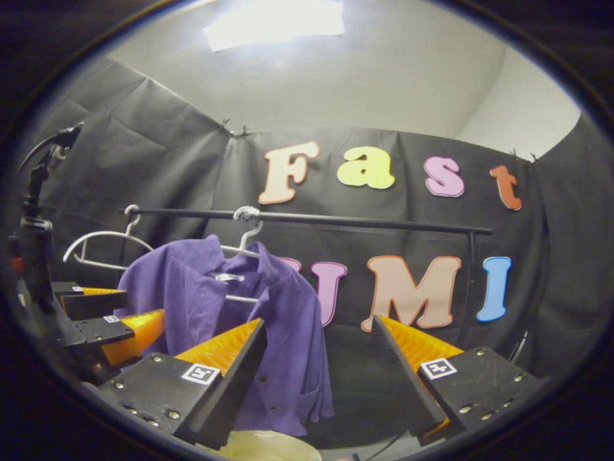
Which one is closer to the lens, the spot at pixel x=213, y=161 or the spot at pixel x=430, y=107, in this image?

the spot at pixel x=213, y=161

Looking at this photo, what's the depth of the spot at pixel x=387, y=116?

1241 millimetres

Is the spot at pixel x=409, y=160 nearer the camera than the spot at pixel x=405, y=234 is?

no

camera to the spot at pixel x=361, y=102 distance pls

1196 millimetres

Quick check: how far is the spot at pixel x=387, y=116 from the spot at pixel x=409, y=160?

797 millimetres

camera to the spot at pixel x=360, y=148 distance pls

842 millimetres

